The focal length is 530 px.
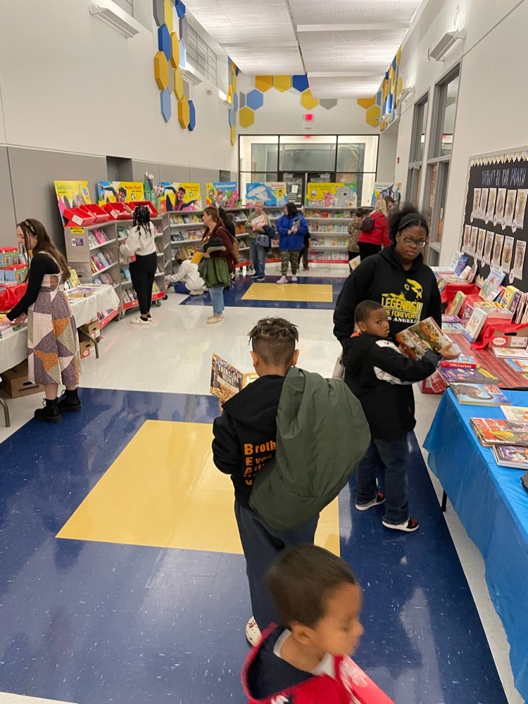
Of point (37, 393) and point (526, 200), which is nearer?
point (526, 200)

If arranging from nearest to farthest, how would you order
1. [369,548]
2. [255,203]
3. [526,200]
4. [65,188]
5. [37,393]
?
[369,548], [526,200], [37,393], [65,188], [255,203]

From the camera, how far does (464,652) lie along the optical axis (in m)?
2.12

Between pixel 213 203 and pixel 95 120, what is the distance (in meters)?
3.77

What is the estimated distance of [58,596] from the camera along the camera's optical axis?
7.86 feet

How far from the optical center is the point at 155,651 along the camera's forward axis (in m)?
2.11

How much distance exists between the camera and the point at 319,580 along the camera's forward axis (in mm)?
1018

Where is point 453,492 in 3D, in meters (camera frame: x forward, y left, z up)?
(2.73, -0.98, -0.73)

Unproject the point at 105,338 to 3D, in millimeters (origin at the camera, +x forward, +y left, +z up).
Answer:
(6355, 1917, 166)

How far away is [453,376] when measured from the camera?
3.06 m

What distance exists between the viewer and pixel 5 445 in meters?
3.76

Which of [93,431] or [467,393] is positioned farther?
[93,431]

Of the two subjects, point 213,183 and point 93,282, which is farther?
point 213,183

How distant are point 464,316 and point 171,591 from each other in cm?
295

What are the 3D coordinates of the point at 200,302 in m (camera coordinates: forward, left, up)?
(8.30, 0.99, 0.78)

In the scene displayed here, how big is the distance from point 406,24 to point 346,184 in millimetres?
3933

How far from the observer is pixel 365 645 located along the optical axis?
2.15 metres

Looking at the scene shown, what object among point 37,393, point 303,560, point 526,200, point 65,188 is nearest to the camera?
point 303,560

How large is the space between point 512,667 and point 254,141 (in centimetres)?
1524

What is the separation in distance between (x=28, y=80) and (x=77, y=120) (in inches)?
41.1

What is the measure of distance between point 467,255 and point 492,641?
379cm

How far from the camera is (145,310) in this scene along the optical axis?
6.94 m

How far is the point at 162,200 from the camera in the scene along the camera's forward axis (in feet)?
28.4
